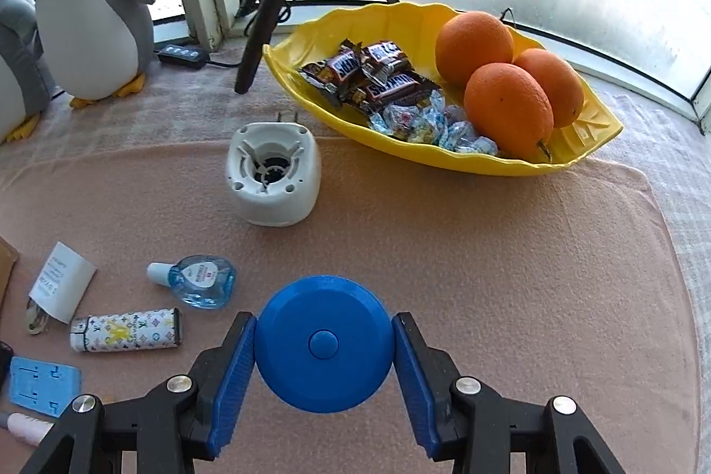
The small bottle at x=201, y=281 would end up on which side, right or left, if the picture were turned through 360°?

left

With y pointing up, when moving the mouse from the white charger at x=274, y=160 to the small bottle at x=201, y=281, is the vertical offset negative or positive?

negative

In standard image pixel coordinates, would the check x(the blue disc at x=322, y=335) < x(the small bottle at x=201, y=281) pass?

no

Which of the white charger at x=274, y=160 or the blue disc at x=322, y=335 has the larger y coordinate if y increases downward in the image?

the blue disc

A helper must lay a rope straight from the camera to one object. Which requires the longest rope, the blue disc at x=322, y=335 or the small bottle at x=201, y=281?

the small bottle

